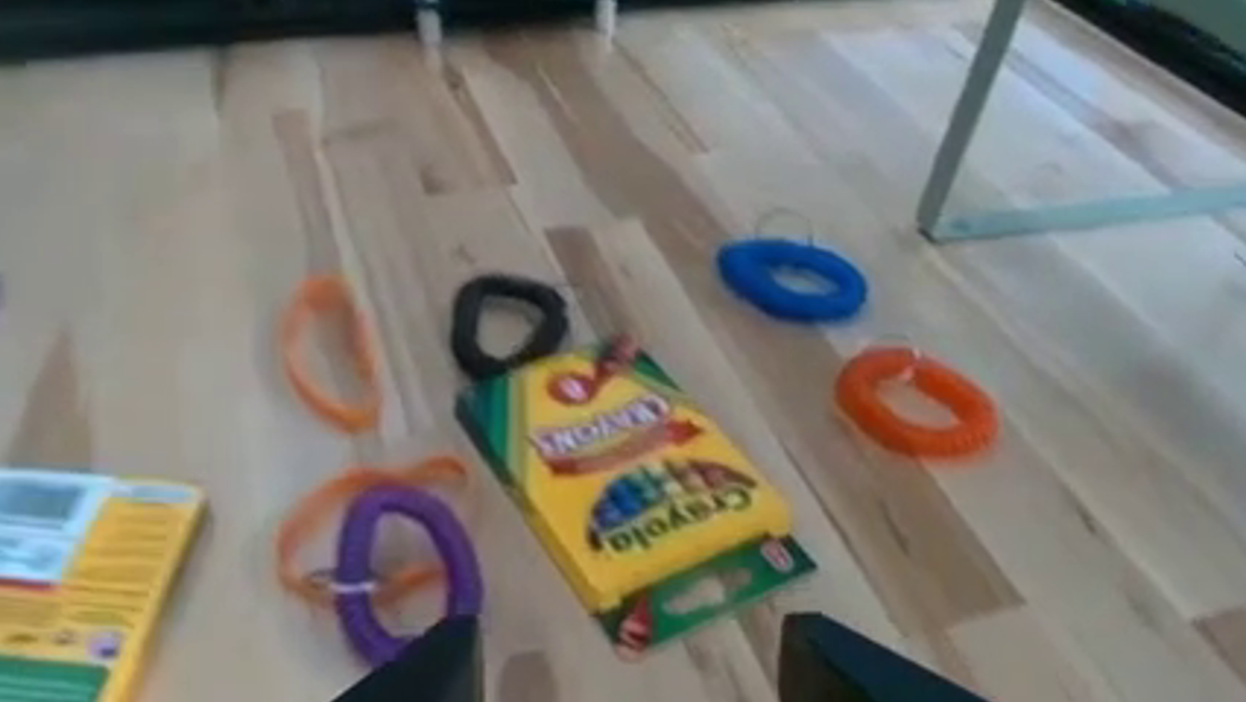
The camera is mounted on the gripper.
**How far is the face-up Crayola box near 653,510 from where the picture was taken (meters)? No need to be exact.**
Roughly 0.29 meters.

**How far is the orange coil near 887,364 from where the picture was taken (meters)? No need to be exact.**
Roughly 0.35 meters.

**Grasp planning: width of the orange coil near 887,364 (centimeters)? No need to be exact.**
Roughly 6 centimeters.

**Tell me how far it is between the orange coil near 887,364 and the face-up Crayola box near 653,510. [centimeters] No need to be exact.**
Roughly 12 centimeters.

